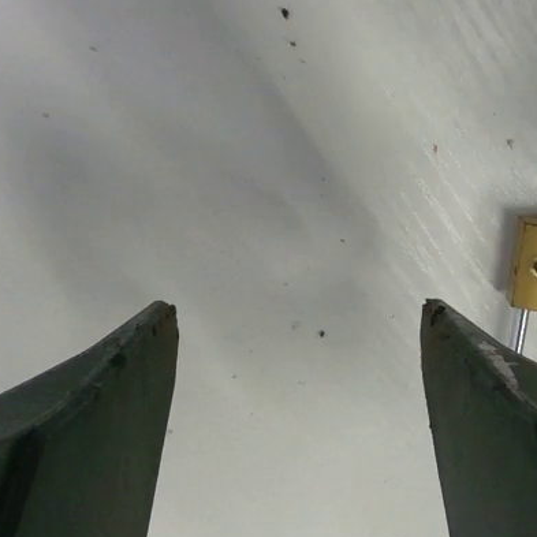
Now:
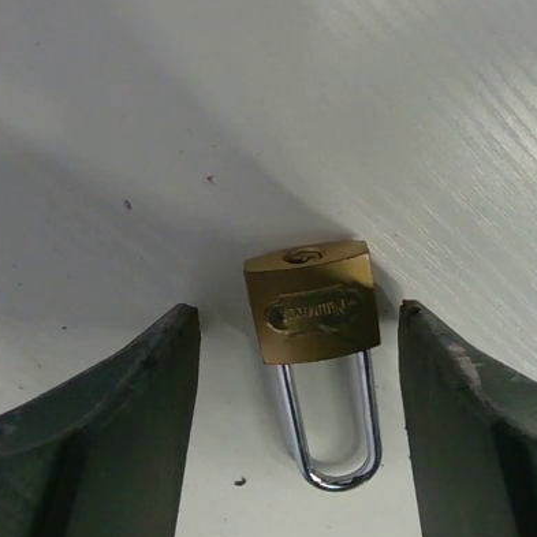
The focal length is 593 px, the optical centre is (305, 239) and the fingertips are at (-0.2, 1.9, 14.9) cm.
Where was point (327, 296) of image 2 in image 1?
out of view
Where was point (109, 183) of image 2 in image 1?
[425, 129]
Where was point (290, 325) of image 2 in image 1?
out of view
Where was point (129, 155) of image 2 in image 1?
[450, 108]
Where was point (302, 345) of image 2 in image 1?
out of view
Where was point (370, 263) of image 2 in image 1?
out of view
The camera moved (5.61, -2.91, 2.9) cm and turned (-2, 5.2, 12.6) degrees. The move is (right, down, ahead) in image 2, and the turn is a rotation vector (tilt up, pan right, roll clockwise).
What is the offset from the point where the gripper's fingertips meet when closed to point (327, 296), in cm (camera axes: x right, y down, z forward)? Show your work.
In image 1: out of view, so can't triangulate
Depth ≈ 13.8 cm
Right of the camera = (x - centre x) · depth / focal length = (327 - 305) · 13.8 / 593 = 0.5 cm
Down from the camera = (y - centre y) · depth / focal length = (296 - 239) · 13.8 / 593 = 1.3 cm
From the fingertips = (right, down, depth) - fingertips = (0.5, 1.3, 13.8) - (-0.2, 1.9, 14.9) = (0.7, -0.6, -1.1) cm
Would the fingertips close on that exact spot? maybe
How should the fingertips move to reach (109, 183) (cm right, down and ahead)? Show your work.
In image 1: (425, 129)
Lens distortion: small
Without the rotation = (425, 129) rotated by (2, -5.2, -12.6) degrees = (342, 91)
Shift in x = 342 - 109 = 233 px
Pixels from centre = 342 - 305 = 37 px
Depth = (focal length · move right - pixels from centre · move ahead) / shift = (593 · 5.61 - 37 · 2.9) / 233 = (3326.73 - 107.3) / 233 = 3219.43 / 233 = 13.8 cm
Right of the camera = (x - centre x) · depth / focal length = (109 - 305) · 13.8 / 593 = -4.6 cm
Down from the camera = (y - centre y) · depth / focal length = (183 - 239) · 13.8 / 593 = -1.3 cm
From the fingertips = (right, down, depth) - fingertips = (-4.6, -1.3, 13.8) - (-0.2, 1.9, 14.9) = (-4.4, -3.2, -1.1) cm
Would the fingertips close on that exact spot? no
